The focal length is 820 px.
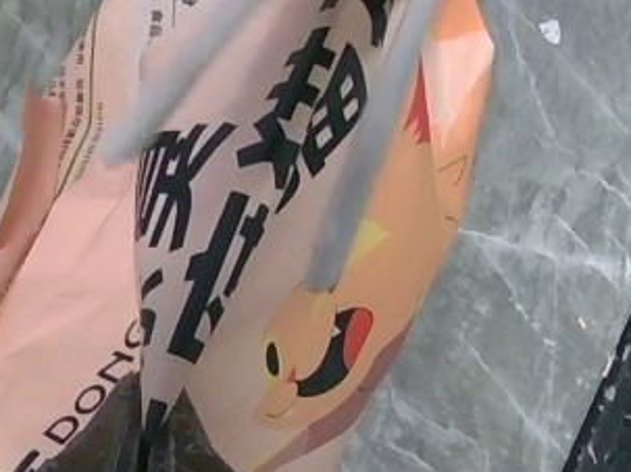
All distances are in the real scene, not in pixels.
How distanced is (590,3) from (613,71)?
0.093 feet

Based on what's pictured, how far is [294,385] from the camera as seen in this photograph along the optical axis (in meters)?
0.177

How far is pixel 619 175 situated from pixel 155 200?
0.241 m

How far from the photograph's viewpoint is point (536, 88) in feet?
1.080

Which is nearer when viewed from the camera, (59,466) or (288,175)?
(59,466)

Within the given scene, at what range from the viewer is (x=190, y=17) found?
20.5 centimetres

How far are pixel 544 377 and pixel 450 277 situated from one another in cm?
5.0

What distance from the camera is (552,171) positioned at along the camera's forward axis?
1.064ft

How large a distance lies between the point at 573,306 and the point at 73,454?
25.0 cm

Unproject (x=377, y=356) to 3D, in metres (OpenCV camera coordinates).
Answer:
(0.015, 0.030, 0.207)

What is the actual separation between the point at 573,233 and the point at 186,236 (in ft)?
0.736

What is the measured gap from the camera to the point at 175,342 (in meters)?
0.126

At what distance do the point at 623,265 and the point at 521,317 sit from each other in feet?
0.148

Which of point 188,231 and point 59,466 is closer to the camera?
point 59,466

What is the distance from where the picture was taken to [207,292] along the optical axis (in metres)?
0.127

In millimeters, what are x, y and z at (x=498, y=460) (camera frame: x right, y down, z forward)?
(65, 81, 299)

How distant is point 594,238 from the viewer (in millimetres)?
323

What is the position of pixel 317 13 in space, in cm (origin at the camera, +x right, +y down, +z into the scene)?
(0.0, -3.3, 12.6)

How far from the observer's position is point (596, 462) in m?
0.306

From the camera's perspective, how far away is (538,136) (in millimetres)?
326
